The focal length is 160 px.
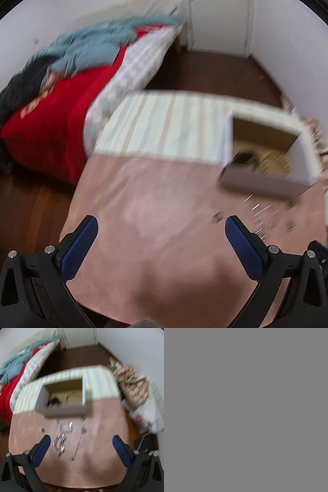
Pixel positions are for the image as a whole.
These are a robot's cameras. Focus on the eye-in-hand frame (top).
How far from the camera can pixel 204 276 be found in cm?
18.7

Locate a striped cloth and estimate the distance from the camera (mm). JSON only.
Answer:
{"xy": [164, 123], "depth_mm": 358}

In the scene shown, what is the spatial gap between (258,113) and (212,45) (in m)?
2.119

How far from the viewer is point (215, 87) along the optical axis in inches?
47.49

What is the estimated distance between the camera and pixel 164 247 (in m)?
0.220

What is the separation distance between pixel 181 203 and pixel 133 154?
0.141 metres

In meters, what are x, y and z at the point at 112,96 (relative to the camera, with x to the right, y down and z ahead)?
(-0.154, -0.205, 0.419)

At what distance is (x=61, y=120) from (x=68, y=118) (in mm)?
30

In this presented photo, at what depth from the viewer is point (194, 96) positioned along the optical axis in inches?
16.09

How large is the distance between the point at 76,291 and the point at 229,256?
0.917 ft

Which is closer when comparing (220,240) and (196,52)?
(220,240)

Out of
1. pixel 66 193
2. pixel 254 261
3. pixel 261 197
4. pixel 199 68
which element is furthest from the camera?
pixel 199 68

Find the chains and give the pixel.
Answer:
(262,217)

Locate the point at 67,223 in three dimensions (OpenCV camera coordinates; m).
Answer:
(-0.192, 0.115, 0.247)

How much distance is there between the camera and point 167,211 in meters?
0.251

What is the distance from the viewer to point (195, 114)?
365mm

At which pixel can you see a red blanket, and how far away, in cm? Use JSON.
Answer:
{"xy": [53, 118], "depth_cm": 36.1}

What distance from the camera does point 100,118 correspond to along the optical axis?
0.381 metres

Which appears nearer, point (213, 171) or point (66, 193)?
point (213, 171)

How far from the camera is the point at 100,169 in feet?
1.003
